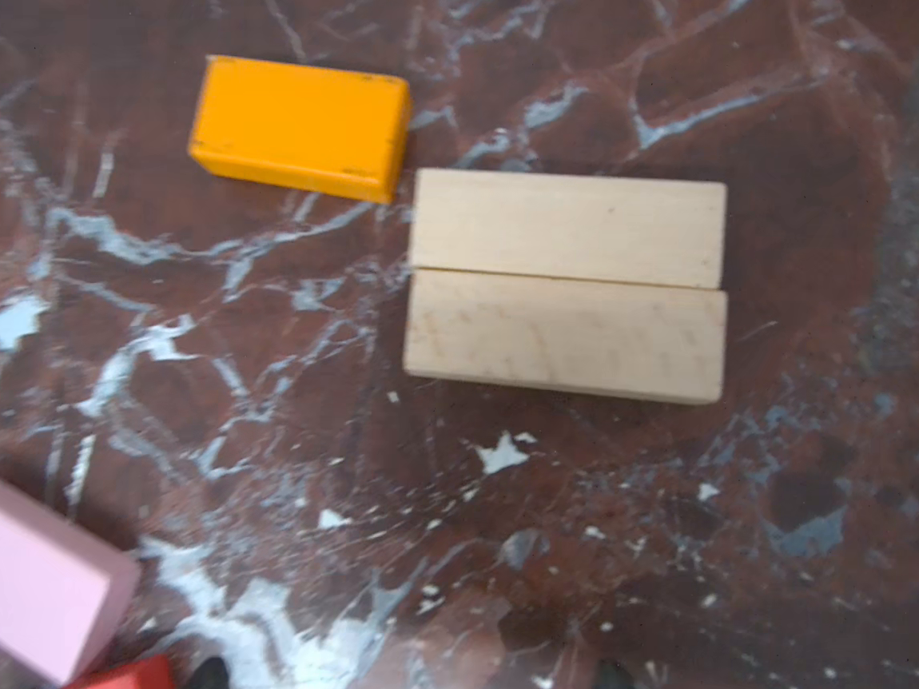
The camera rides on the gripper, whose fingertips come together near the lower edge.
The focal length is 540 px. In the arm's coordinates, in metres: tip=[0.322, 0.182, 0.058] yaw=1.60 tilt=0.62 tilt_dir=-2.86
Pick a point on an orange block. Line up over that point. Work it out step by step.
Orange block: pixel (300, 128)
Going straight down, the gripper lands at: (432, 602)
Gap right in the picture ≈ -0.033 m
Gap up in the picture ≈ 0.120 m
Picture right, in the arm's axes = (cos(yaw), sin(yaw)) = (cos(1.60), sin(1.60)) = (-0.029, 1.000)
Picture up, in the arm's axes = (-sin(yaw), cos(yaw)) = (-1.000, -0.029)
Move = gap right * picture right + gap up * picture up = -0.033 * (-0.029, 1.000) + 0.120 * (-1.000, -0.029) = (-0.119, -0.036) m
Target = tip + move = (0.322, 0.182) + (-0.119, -0.036) = (0.203, 0.146) m
Distance to move = sqrt((-0.119)^2 + (-0.036)^2) = 0.124 m
Already lined up (within 0.02 m)? 0.124 >= 0.02, so no
